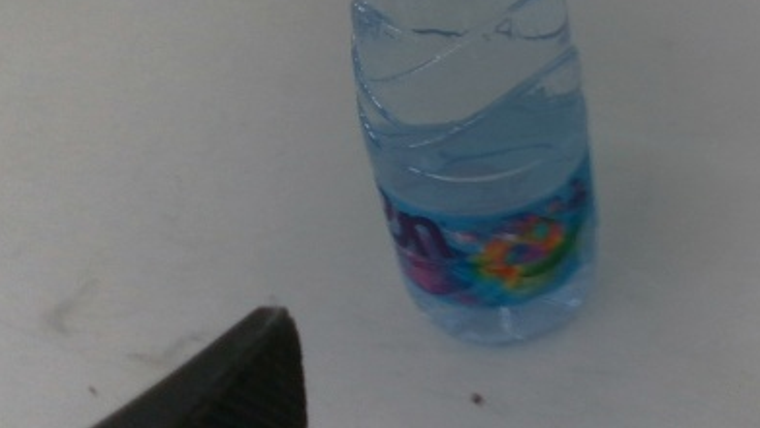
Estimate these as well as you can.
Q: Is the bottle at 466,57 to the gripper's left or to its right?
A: Going by the photo, left.
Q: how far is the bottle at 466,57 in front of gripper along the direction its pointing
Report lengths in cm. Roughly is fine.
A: The bottle at 466,57: 11 centimetres.
